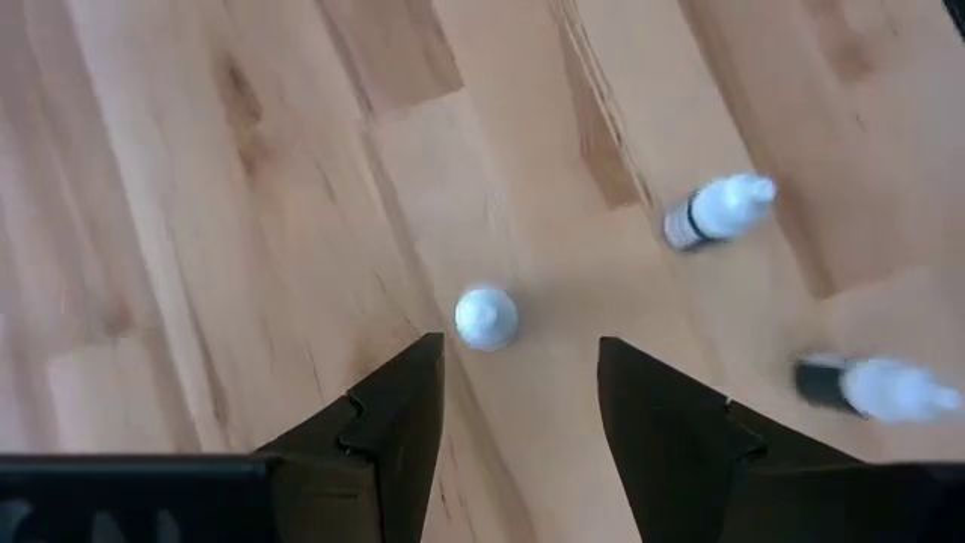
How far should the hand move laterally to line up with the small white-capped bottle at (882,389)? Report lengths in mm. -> right: 100 mm
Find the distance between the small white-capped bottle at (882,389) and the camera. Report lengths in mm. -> 134 mm
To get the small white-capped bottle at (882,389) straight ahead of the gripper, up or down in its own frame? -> down
